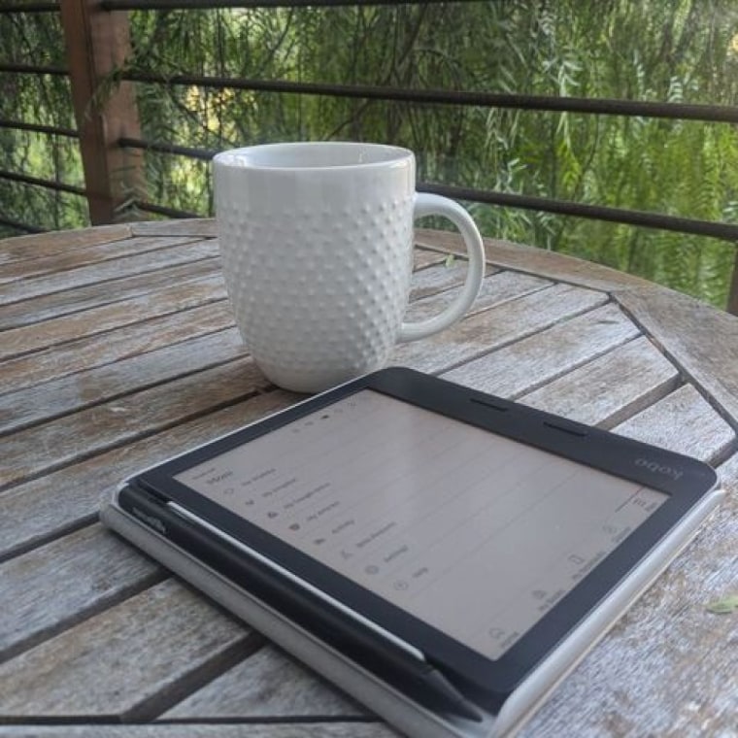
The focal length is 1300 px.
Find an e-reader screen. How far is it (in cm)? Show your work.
Location: (430, 514)
Opposite edges: (174, 475), (609, 553)
Span in the image = √((609 − 174)² + (553 − 475)²) = 442 px
Real span ≈ 15.2 cm
Distance from the camera = focal length × real span ÷ span in the image = 1300 × 15.2 ÷ 442 = 44.7 cm
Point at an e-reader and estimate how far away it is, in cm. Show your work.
Location: (427, 528)
Opposite edges: (117, 504), (675, 548)
Span in the image = √((675 − 117)² + (548 − 504)²) = 560 px
Real span ≈ 18.9 cm
Distance from the camera = focal length × real span ÷ span in the image = 1300 × 18.9 ÷ 560 = 43.9 cm
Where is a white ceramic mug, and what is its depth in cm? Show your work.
Location: (327, 255)
Opposite edges: (288, 145), (368, 370)
Span in the image = √((368 − 288)² + (370 − 145)²) = 239 px
Real span ≈ 10.2 cm
Distance from the camera = focal length × real span ÷ span in the image = 1300 × 10.2 ÷ 239 = 55.5 cm
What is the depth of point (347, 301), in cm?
55.5
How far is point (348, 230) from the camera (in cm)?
54.4
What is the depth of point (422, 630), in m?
0.39
